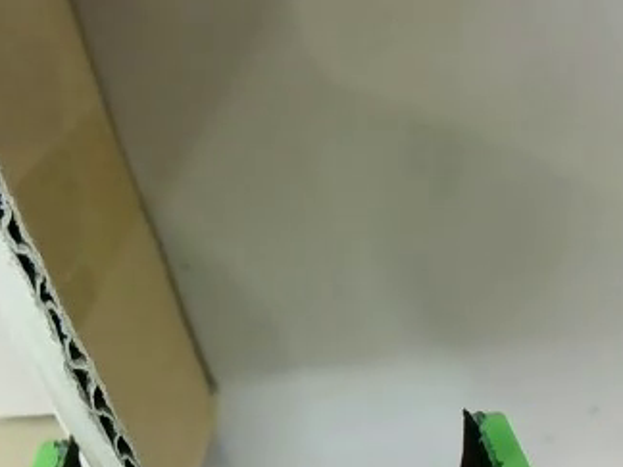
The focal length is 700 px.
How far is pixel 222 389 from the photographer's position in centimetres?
31.8

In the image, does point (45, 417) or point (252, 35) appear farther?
point (45, 417)

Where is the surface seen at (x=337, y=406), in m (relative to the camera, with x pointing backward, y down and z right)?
(-0.315, 0.079, 0.013)

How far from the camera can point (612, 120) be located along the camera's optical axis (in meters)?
0.235

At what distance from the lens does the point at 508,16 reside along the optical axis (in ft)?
0.732

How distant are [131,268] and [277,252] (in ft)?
0.195

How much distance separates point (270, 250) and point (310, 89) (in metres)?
0.069

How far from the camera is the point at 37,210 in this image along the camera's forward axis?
0.186 metres

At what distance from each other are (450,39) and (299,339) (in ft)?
0.462

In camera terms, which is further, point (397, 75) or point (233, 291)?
point (233, 291)

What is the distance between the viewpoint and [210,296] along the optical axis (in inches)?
11.53

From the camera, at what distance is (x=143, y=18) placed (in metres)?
0.237

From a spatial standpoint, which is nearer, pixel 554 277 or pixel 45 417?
pixel 554 277

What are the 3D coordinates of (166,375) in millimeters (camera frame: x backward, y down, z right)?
(-265, 55, -56)

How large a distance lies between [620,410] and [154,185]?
0.754 feet

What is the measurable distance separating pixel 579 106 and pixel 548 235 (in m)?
0.052

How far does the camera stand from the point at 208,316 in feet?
0.976

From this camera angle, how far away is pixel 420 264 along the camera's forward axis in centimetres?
27.4

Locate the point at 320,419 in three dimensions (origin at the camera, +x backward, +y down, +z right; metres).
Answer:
(-0.321, 0.087, 0.005)

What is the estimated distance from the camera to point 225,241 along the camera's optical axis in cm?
27.8

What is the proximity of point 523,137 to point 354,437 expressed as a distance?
0.164 meters
